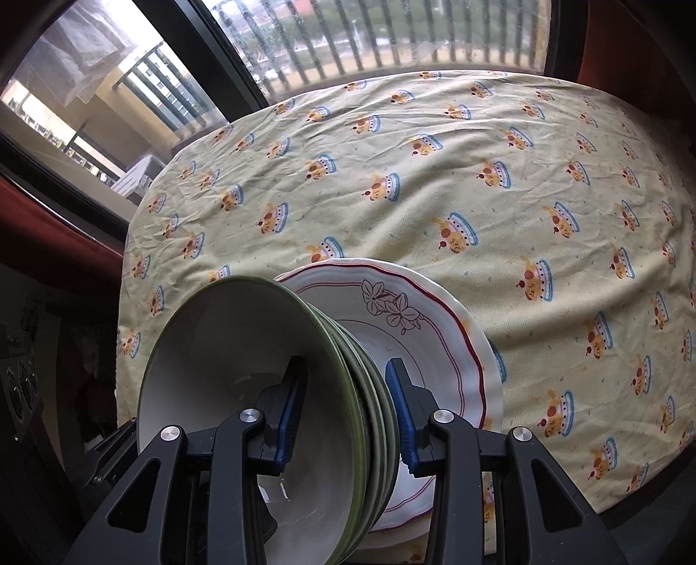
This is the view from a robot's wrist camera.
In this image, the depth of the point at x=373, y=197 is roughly 0.24 m.
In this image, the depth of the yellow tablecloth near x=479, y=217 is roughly 0.21 m.
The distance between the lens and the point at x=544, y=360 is 0.16 m.
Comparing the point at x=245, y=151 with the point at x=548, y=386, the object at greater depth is the point at x=245, y=151.
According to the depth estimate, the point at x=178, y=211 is 0.33 m from the camera.
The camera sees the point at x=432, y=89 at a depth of 0.28 m.
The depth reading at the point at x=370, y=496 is 0.07 m.
